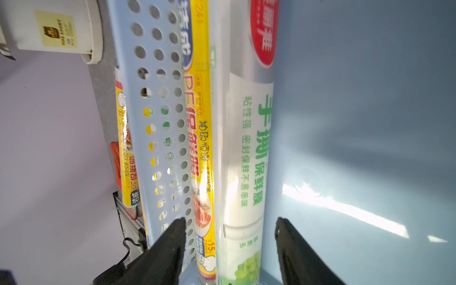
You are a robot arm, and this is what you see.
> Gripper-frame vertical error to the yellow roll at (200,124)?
Up: 3.5 cm.
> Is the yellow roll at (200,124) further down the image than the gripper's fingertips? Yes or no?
No.
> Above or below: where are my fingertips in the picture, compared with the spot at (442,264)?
Above.
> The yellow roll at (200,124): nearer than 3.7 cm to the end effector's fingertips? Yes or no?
No.
